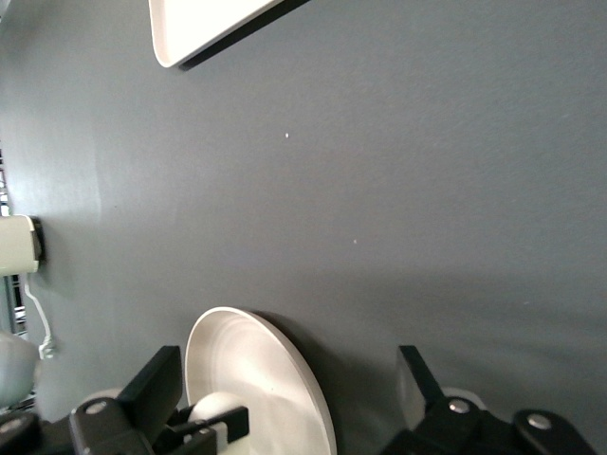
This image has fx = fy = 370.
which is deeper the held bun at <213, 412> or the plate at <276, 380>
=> plate
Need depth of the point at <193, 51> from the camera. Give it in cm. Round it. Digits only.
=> 33
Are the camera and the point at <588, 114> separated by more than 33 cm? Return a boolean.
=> False
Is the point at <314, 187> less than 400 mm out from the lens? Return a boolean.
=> True
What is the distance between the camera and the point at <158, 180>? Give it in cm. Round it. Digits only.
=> 43
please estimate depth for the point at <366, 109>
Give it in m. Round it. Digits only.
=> 0.24
